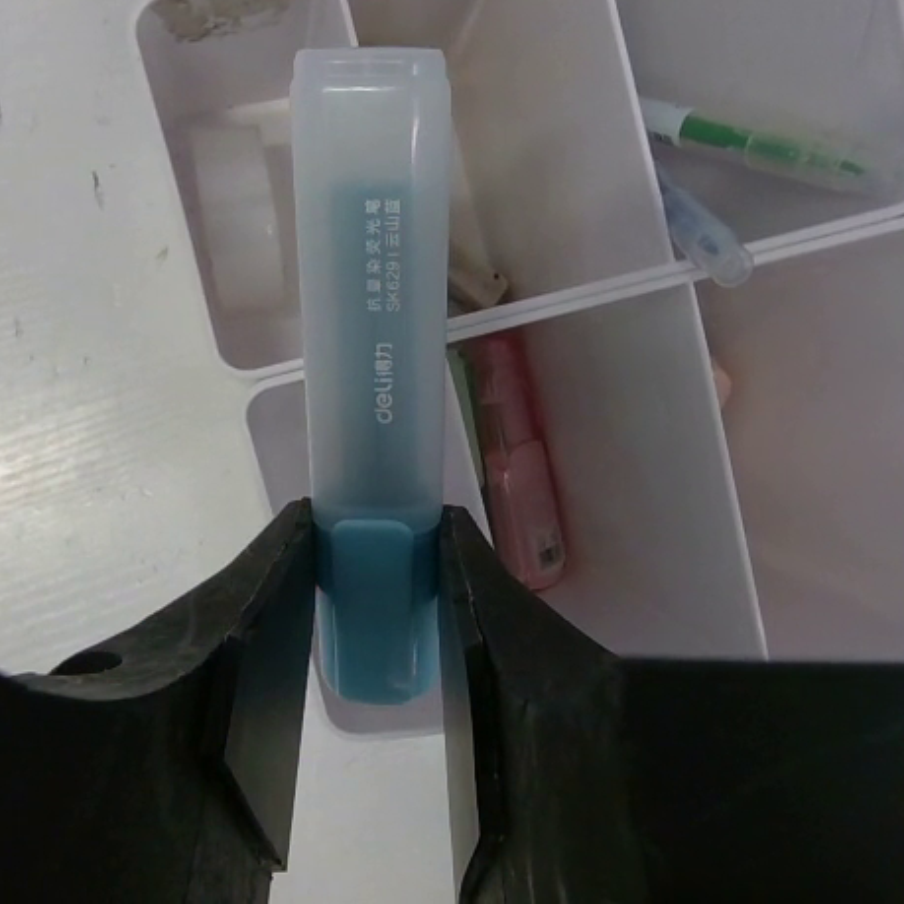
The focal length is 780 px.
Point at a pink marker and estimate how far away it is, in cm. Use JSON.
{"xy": [518, 489], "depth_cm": 25.8}
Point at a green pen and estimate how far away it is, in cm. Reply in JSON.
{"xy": [830, 164], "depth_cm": 16.2}
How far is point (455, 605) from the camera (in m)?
0.097
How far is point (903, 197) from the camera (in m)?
0.151
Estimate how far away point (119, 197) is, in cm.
24.7
